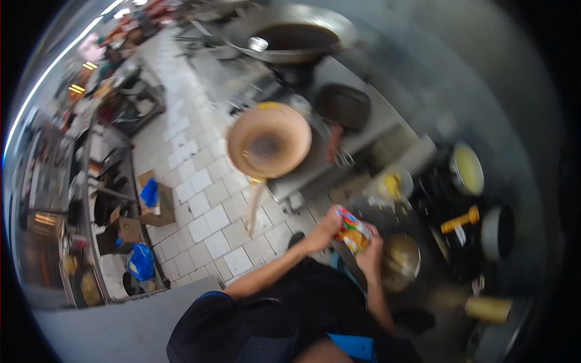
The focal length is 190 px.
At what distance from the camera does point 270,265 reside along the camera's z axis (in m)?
0.408

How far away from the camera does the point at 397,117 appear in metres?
0.838

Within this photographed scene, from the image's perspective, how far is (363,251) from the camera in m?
0.399

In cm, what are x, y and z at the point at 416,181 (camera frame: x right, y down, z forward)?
(45.8, -2.2, 54.7)

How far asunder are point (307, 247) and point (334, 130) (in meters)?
0.460

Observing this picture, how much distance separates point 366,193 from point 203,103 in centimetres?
188.9

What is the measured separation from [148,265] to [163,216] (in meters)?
0.439

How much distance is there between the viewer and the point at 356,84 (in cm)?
79.5

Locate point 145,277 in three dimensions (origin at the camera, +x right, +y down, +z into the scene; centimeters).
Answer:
(-114.7, 72.8, 104.6)

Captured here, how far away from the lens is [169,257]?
131.3 cm

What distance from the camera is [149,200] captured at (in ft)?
3.863

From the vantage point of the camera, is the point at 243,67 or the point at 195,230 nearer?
the point at 243,67

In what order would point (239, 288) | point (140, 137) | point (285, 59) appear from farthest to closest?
point (140, 137) > point (285, 59) > point (239, 288)

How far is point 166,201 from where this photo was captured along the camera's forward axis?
4.251 feet

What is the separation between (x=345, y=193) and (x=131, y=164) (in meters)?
2.146

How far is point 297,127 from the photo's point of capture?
0.647 metres

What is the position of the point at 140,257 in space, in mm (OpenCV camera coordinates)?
(-1175, 559, 1069)

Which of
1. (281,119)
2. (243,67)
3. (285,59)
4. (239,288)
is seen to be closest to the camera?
(239,288)

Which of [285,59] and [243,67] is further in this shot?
[243,67]

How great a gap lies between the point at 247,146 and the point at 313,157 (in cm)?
26.4

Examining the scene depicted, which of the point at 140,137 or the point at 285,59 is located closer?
the point at 285,59

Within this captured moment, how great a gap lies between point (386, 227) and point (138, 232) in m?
1.810

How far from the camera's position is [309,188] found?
4.472 feet
